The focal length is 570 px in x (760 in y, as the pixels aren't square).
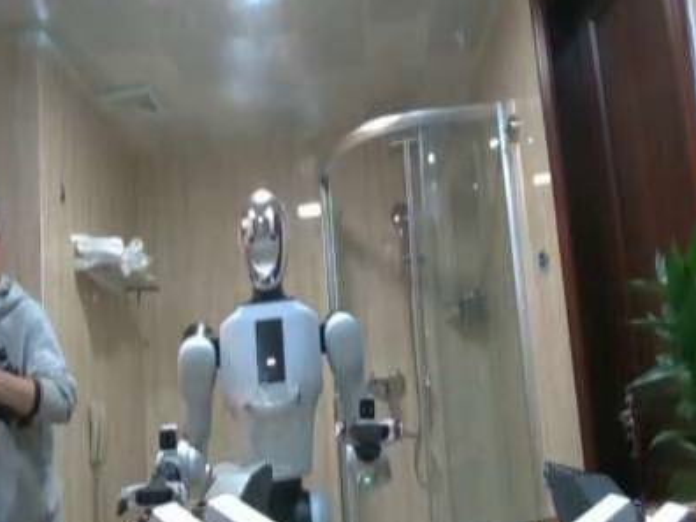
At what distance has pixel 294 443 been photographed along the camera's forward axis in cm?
146.3

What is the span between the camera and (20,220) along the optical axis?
2.06 meters

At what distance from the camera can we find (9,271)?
202.7 cm

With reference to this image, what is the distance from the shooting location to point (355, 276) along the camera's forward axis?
2.85 metres

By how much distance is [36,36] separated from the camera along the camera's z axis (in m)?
2.16

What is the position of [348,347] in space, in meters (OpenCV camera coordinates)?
(0.009, 0.166, 1.472)

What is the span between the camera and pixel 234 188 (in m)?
2.94

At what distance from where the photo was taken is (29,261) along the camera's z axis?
2030 mm

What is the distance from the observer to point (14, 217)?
2.06 meters

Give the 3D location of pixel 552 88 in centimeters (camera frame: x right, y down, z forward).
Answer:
(62.8, -39.2, 170.7)

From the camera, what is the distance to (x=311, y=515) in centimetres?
140.7
